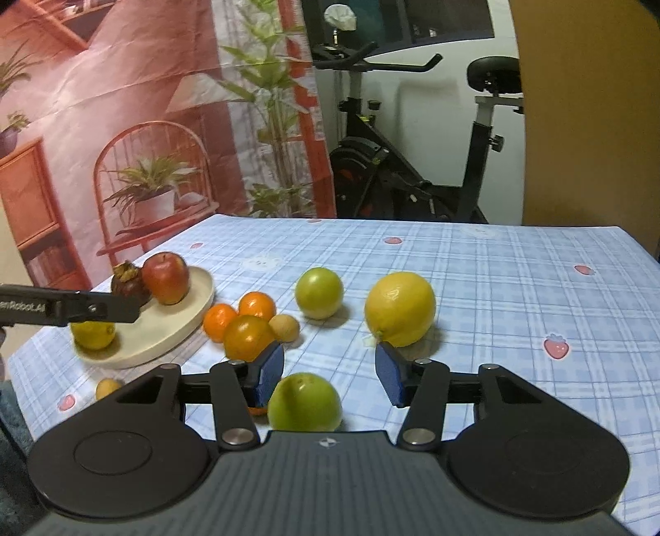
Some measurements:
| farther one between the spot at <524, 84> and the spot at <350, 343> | spot at <524, 84> |
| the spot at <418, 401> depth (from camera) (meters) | 0.07 |
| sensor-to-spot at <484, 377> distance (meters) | 0.08 |
